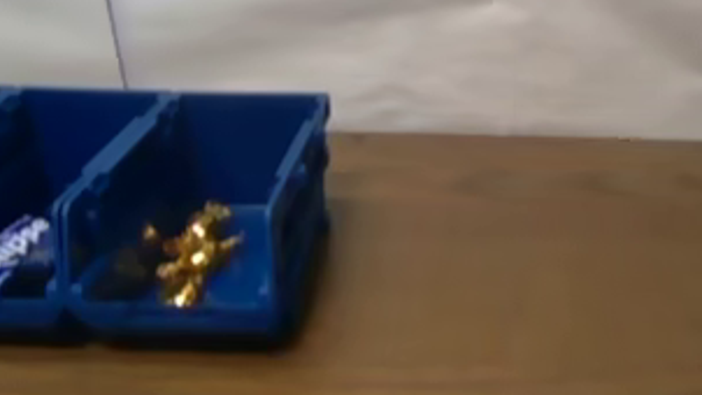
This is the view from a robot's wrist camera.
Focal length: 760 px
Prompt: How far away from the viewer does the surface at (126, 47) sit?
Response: 59.7 centimetres.

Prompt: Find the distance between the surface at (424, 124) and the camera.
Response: 59.1 centimetres.

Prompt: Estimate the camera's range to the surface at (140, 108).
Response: 50.0 centimetres.

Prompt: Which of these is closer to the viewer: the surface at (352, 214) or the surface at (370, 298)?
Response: The surface at (370, 298).

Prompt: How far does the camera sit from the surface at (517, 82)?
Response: 55.9 centimetres.

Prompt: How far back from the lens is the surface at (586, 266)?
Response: 43.9 centimetres.

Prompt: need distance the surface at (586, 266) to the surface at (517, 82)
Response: 17.5 centimetres.

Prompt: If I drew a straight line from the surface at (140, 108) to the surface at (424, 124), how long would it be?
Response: 20.6 centimetres.

